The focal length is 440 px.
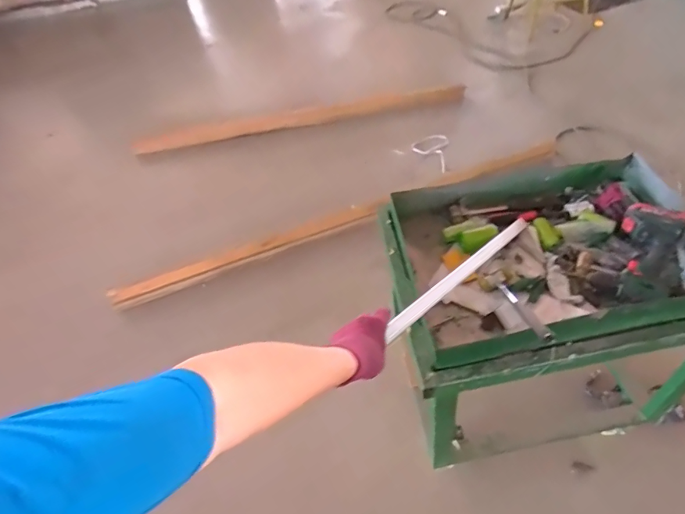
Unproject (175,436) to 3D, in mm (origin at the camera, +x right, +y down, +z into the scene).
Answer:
(-123, 133, 340)

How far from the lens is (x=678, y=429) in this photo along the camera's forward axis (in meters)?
1.22

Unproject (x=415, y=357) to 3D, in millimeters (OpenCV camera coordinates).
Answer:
(140, 190, 818)

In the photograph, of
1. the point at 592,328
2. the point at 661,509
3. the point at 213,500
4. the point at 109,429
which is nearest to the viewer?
the point at 109,429

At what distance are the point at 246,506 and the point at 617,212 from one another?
4.315 ft

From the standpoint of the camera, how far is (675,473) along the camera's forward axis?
1.09 meters

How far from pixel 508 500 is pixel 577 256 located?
2.448 ft

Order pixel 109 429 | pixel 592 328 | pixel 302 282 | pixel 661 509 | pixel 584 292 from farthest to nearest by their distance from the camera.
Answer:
pixel 302 282, pixel 661 509, pixel 584 292, pixel 592 328, pixel 109 429

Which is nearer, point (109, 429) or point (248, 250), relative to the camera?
point (109, 429)

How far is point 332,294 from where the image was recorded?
1.97m

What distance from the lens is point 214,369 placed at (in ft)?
1.41

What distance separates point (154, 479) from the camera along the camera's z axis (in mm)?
330

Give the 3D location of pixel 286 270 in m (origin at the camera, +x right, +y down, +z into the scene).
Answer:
(-0.245, 0.062, 2.007)

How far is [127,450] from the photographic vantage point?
1.018 feet

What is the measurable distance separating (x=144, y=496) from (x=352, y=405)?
1128 mm

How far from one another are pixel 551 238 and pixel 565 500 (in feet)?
2.53

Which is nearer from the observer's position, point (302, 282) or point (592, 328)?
point (592, 328)

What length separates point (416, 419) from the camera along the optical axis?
136.2 cm

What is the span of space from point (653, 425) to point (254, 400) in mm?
1360

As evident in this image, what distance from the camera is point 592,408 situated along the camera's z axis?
124.1cm

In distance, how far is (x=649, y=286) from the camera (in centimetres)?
89.4

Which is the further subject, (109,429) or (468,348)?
(468,348)

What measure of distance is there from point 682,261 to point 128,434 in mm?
1114
